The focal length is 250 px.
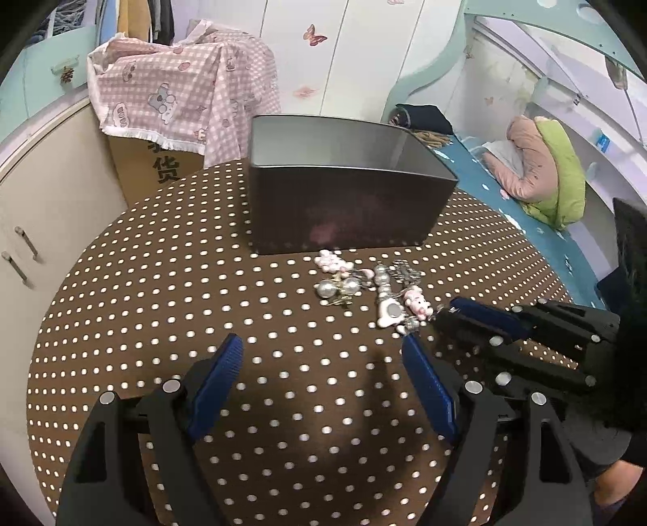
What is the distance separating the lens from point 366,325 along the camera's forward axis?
0.151 metres

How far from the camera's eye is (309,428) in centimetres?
10.8

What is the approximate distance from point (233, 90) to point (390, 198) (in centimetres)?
67.7

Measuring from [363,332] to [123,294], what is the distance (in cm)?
16.4

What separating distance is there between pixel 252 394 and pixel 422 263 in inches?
6.16

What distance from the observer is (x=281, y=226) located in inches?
6.03

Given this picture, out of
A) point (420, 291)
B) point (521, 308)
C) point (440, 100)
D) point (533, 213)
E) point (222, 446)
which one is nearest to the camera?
point (222, 446)

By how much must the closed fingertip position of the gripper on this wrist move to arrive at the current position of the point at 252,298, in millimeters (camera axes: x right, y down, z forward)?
(-44, -18, 18)

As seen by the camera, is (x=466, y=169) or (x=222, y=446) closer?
(x=222, y=446)

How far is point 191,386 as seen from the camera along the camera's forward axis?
71 millimetres

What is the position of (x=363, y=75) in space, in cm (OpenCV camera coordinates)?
(21.8, -111.5, 109.1)

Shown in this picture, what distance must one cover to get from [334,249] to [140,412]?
0.514 ft

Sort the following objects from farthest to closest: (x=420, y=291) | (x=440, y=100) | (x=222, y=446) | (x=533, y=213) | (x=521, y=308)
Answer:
(x=440, y=100), (x=533, y=213), (x=420, y=291), (x=521, y=308), (x=222, y=446)

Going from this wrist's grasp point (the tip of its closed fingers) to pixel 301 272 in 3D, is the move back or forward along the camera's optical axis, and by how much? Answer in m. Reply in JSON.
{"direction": "forward", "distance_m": 0.037}

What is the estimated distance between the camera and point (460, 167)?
3.581 ft

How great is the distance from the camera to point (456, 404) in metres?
0.065

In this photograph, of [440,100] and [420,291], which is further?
[440,100]

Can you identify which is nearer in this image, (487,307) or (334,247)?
(487,307)

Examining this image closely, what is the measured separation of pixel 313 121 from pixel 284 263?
124mm

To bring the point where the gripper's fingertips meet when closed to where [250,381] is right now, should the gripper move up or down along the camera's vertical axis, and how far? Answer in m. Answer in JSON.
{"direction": "down", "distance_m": 0.023}

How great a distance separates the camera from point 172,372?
111 millimetres

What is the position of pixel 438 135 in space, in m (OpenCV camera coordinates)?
(0.640, -0.767, 1.161)

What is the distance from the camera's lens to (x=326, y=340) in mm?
140

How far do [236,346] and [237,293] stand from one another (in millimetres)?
51

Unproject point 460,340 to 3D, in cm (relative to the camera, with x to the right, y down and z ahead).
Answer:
(8.0, 4.1, 12.9)

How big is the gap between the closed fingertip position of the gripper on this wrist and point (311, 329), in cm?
1.5

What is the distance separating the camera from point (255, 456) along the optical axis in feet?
0.309
